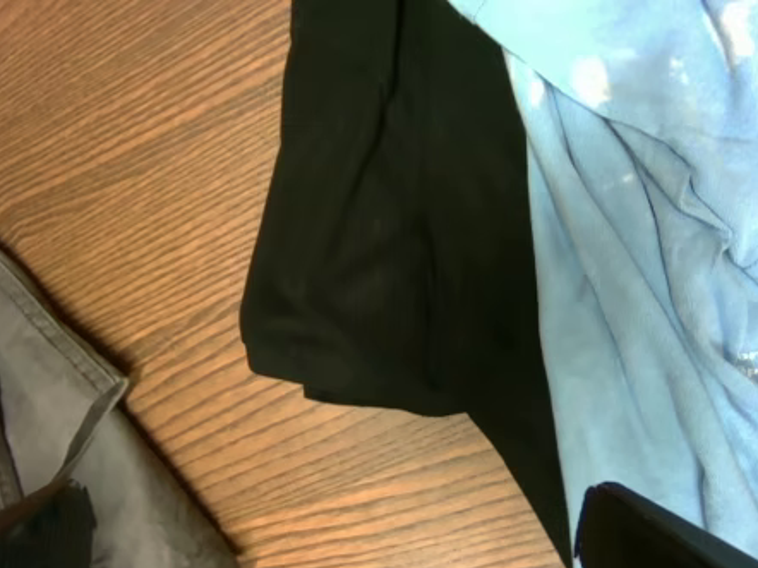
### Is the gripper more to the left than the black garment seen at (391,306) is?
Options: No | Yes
Yes

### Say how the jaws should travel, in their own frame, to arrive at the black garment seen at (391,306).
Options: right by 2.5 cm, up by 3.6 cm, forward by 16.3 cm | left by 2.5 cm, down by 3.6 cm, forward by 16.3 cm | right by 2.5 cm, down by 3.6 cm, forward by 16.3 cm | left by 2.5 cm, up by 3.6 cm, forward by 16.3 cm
right by 2.5 cm, down by 3.6 cm, forward by 16.3 cm

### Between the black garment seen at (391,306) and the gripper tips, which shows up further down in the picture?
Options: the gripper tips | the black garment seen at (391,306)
the gripper tips

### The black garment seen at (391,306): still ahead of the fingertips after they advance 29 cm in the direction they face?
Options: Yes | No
No

